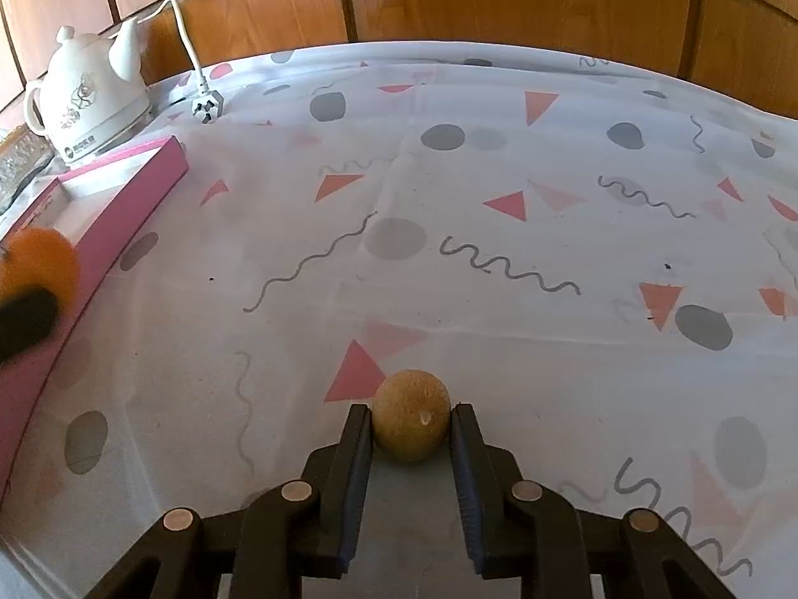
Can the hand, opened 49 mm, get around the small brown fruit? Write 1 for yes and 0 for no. 1
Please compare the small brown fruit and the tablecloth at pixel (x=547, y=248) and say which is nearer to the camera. The small brown fruit
